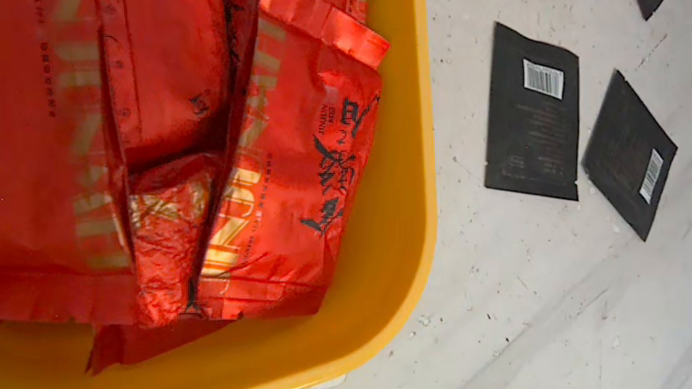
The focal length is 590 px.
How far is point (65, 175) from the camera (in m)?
0.152
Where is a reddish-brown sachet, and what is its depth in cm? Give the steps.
Location: (303, 140)
Edges: (262, 317), (330, 4)
Span in pixels = sqrt((330 - 262)^2 + (317 - 4)^2) = 320 px
True span: about 10.6 cm
Depth = focal length * true span / span in pixels = 590 * 10.6 / 320 = 19.5 cm
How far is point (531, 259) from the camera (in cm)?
35.7
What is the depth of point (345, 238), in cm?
24.4
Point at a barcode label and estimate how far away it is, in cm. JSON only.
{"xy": [543, 78], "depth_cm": 35.8}
